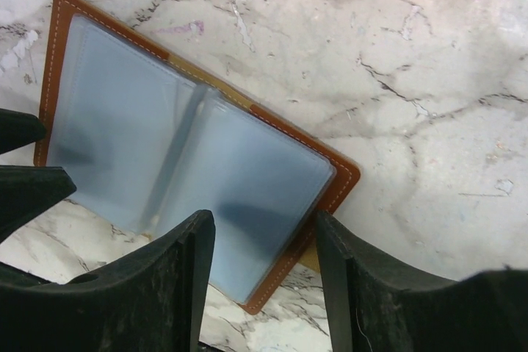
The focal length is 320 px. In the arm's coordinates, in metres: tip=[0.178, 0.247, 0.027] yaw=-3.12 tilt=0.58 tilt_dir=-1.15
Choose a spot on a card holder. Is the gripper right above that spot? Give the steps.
Card holder: pixel (168, 148)
Going straight down, the gripper lands at: (267, 211)
Gap right in the image ~ -0.048 m
Gap up in the image ~ 0.030 m
Image right, in the arm's axes = (cos(yaw), sin(yaw)) = (cos(-3.12), sin(-3.12)) = (-1.000, -0.022)
Image up, in the arm's axes = (-sin(yaw), cos(yaw)) = (0.022, -1.000)
Move = gap right * image right + gap up * image up = -0.048 * (-1.000, -0.022) + 0.030 * (0.022, -1.000) = (0.049, -0.029) m
Target = tip + move = (0.178, 0.247) + (0.049, -0.029) = (0.227, 0.218) m
Distance to move = sqrt(0.049**2 + (-0.029)**2) = 0.057 m
Lined up (within 0.02 m)? 0.057 >= 0.02, so no
